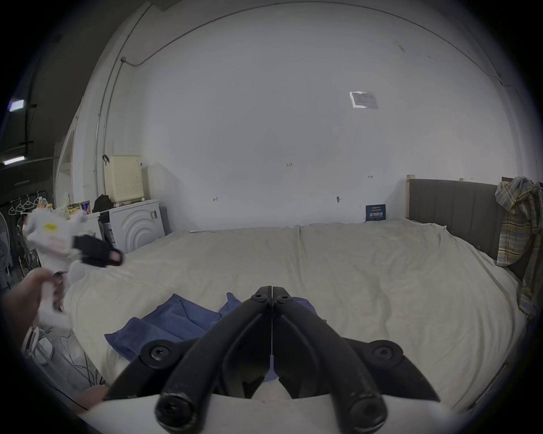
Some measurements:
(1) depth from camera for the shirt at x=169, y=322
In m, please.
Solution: 0.312 m
